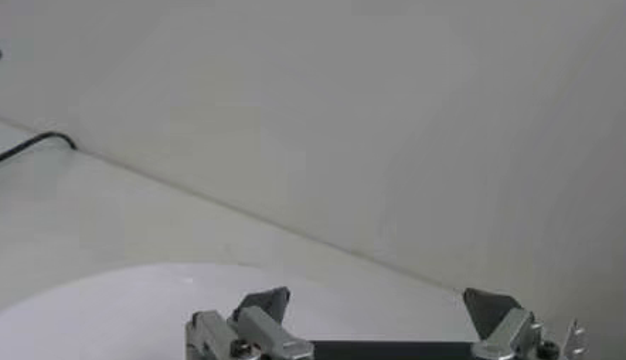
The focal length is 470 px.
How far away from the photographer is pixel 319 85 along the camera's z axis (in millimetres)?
542

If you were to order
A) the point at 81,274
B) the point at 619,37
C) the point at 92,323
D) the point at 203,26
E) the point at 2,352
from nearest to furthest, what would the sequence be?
the point at 2,352
the point at 92,323
the point at 81,274
the point at 619,37
the point at 203,26

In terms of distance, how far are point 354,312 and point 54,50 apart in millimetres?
523

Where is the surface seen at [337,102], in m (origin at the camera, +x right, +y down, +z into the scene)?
(0.030, -0.089, 0.539)

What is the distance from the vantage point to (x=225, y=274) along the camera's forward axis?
391 mm

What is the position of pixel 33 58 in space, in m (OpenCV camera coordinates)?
(-0.369, -0.161, 0.652)

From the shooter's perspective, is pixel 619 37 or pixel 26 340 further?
pixel 619 37

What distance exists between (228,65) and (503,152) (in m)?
0.34

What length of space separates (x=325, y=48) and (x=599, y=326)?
44.9 cm

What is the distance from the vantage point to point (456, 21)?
19.09 inches

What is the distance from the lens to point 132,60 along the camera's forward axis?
23.98 inches

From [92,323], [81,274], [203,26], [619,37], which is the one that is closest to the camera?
[92,323]

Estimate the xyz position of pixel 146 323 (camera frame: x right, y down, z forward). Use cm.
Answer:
(-11.5, 10.0, 33.3)

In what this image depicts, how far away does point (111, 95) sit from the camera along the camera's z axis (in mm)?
627

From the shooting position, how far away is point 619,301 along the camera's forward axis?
0.49 meters

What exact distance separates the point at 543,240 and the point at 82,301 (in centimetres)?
44.9

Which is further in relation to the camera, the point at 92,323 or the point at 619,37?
the point at 619,37

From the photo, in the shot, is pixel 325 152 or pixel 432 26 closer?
pixel 432 26

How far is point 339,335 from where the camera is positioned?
1.288 feet

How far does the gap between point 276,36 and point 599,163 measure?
38.6 cm

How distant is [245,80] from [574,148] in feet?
1.25

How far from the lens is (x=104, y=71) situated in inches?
24.56

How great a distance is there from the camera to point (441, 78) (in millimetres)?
500
